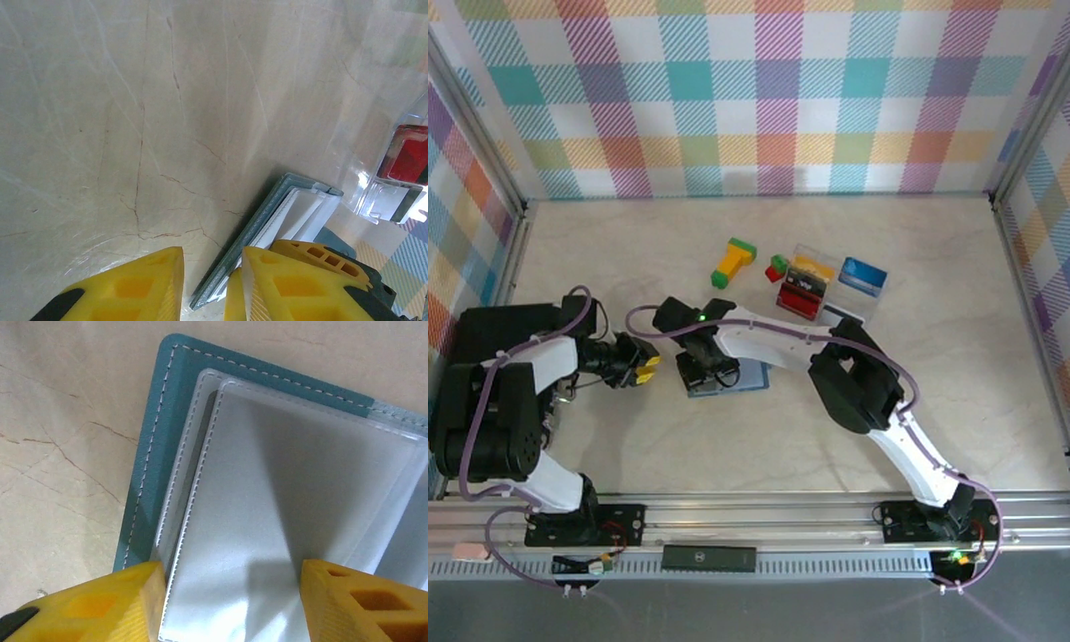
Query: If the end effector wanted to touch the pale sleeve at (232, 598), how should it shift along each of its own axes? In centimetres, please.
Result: Left: 0.0 centimeters, down: 1.4 centimeters, forward: 0.3 centimeters
